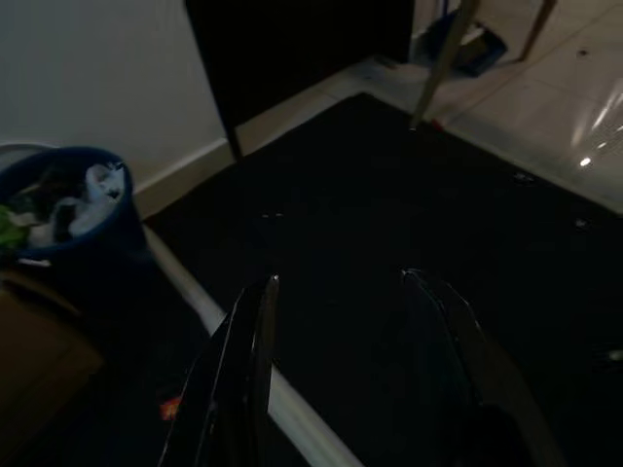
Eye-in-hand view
[INFO] point (x=564, y=289)/point (x=561, y=181) farther from lens: Point (x=561, y=181).
[INFO] camera depth of point (x=137, y=57): 36 inches.
[INFO] lens-to-point (x=450, y=45) distance: 42 inches.
[INFO] point (x=275, y=427) depth (from camera): 31 inches.
[INFO] point (x=212, y=96) observed depth: 43 inches.
